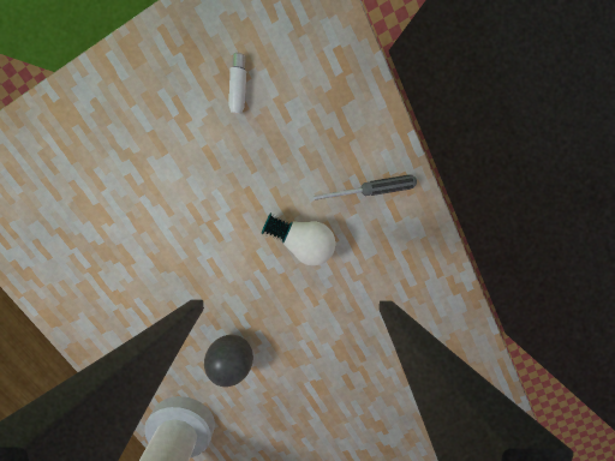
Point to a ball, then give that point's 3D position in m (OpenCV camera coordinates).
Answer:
(228, 360), at (-0.087, 0.144, 0.303)

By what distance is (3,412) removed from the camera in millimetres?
396

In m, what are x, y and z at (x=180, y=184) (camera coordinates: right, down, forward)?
(-0.141, -0.051, 0.304)

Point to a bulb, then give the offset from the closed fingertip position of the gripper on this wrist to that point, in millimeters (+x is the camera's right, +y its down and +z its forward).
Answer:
[303,239], offset (5, -34, 116)

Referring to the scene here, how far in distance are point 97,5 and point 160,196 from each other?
507 millimetres

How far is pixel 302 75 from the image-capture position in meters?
0.276

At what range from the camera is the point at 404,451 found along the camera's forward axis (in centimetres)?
40.2

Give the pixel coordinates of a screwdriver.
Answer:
(377, 187)

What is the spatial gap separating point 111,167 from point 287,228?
8.11 inches

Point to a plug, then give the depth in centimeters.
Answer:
(237,84), 26.5 centimeters

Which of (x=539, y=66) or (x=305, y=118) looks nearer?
(x=305, y=118)

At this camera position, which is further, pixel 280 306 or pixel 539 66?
pixel 539 66

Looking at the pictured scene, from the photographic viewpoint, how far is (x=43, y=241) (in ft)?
1.055

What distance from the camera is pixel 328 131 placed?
290 millimetres

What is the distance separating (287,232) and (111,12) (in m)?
0.643

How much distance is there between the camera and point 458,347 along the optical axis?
0.357 meters

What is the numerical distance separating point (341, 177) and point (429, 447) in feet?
1.351

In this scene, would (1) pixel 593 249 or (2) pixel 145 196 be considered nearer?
(2) pixel 145 196

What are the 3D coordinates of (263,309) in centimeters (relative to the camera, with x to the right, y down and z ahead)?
(-5.5, 9.8, 34.3)

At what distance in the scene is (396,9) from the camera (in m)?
1.022

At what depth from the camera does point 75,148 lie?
0.967 feet
